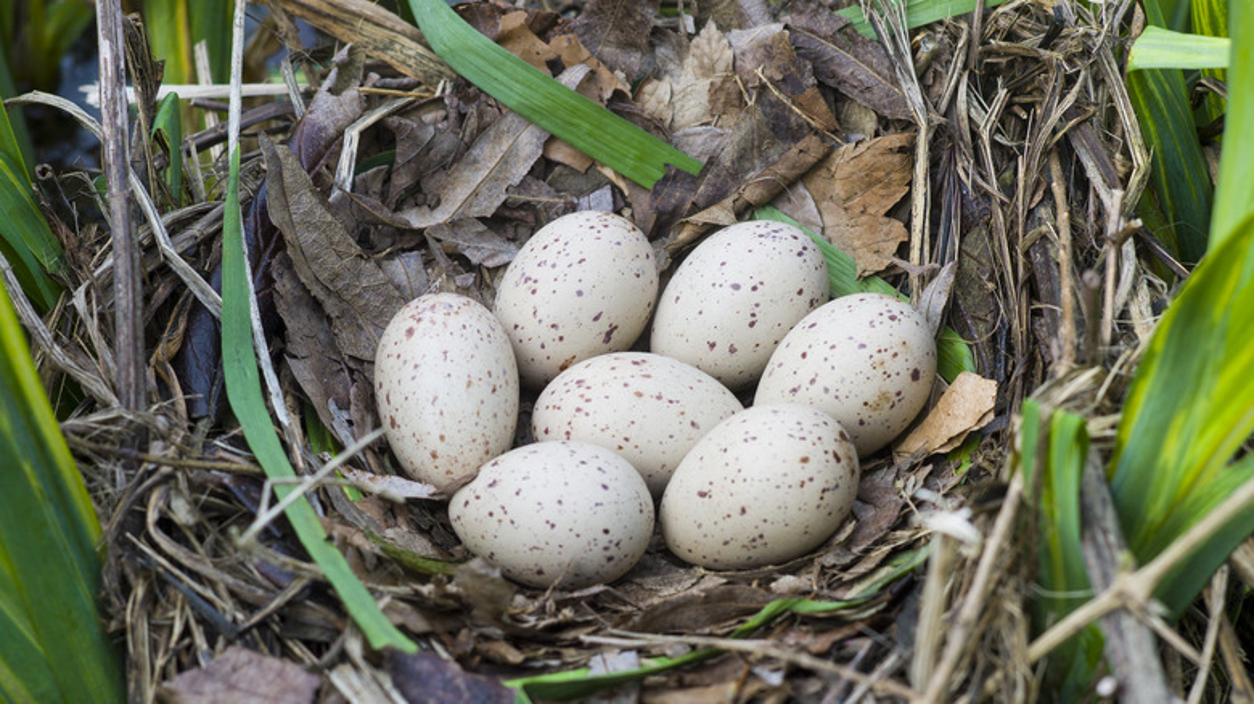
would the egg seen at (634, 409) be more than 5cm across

No.

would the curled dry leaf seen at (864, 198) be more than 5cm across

No.

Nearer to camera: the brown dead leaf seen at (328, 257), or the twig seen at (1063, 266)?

The twig.

